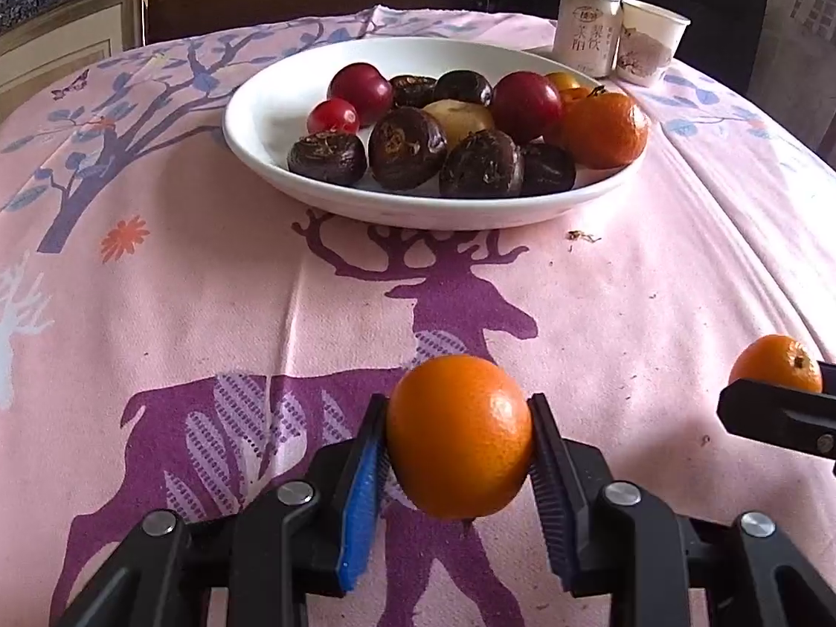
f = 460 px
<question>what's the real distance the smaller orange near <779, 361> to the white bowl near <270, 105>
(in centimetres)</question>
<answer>30 centimetres</answer>
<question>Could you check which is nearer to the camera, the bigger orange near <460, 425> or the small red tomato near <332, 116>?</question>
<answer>the bigger orange</answer>
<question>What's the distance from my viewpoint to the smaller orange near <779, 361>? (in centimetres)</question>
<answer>12 centimetres</answer>
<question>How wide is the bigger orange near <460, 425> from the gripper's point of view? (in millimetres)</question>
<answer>34 millimetres</answer>
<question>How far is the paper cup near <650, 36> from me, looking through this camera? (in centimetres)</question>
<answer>37 centimetres</answer>
